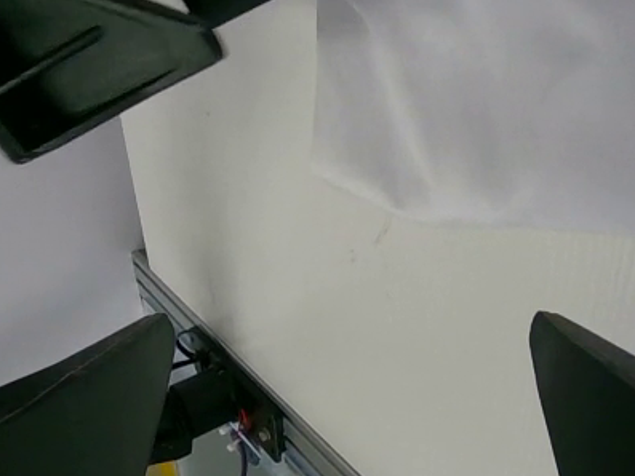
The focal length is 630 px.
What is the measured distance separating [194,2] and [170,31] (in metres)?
0.102

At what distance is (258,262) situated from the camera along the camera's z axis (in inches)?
21.83

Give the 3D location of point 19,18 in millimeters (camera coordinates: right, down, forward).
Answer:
(-94, -70, 203)

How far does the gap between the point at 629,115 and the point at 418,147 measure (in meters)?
0.126

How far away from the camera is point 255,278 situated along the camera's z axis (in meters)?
0.570

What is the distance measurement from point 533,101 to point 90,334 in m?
0.823

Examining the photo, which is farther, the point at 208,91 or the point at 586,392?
the point at 208,91

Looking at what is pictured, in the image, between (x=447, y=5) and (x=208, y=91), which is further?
(x=208, y=91)

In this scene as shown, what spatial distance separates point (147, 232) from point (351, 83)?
506 millimetres

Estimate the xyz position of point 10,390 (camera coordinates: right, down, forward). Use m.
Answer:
(-0.048, 0.024, 0.099)

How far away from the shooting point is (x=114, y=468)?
0.116 m

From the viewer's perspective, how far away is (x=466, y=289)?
1.130ft

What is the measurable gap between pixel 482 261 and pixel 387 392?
0.152m

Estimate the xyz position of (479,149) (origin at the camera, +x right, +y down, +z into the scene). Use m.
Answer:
(0.079, -0.044, 0.303)

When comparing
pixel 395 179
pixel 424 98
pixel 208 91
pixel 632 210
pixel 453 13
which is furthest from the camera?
pixel 208 91

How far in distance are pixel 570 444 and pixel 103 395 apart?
0.090 meters

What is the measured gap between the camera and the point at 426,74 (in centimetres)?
32.3

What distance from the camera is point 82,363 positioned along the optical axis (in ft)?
0.363

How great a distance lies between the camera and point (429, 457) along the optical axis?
41.9 cm

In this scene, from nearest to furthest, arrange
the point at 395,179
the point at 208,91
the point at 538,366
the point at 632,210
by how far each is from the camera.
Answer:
the point at 538,366 → the point at 632,210 → the point at 395,179 → the point at 208,91

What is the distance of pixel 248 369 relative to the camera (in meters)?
0.649

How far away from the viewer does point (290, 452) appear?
0.617 metres
